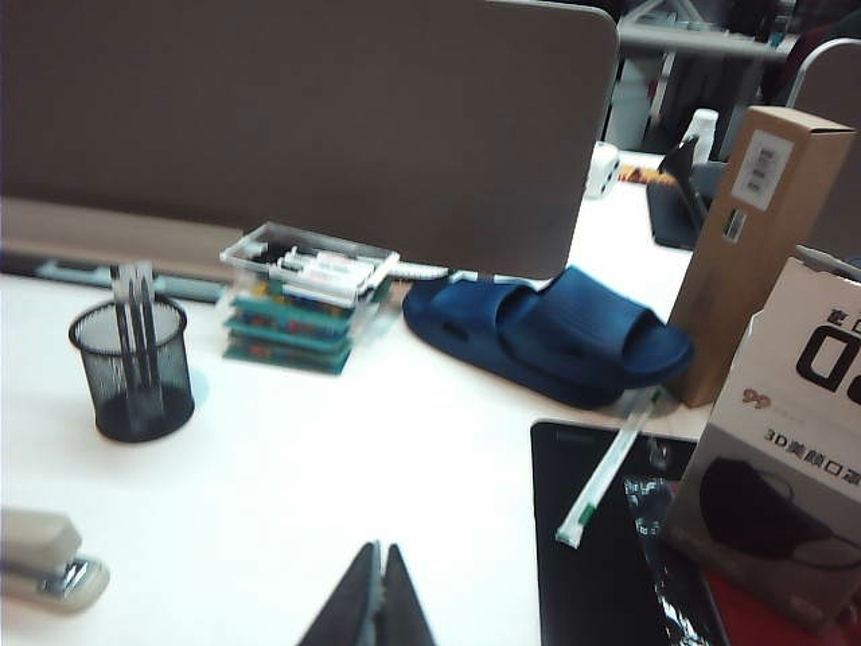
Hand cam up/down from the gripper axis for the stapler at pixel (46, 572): down
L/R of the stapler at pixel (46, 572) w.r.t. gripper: left
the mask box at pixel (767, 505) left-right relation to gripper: right
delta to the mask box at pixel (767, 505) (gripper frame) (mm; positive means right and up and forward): (225, -240, 230)
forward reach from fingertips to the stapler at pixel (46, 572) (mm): 197
